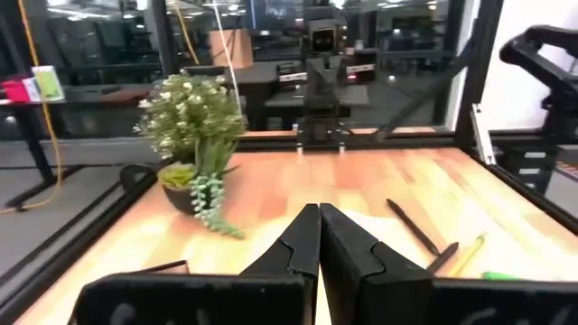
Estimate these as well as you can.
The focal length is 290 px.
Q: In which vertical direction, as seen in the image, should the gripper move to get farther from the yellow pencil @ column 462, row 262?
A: up
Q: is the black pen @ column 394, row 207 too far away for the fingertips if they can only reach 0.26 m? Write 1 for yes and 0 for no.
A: 1
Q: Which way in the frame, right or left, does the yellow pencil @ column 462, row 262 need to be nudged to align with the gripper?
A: left
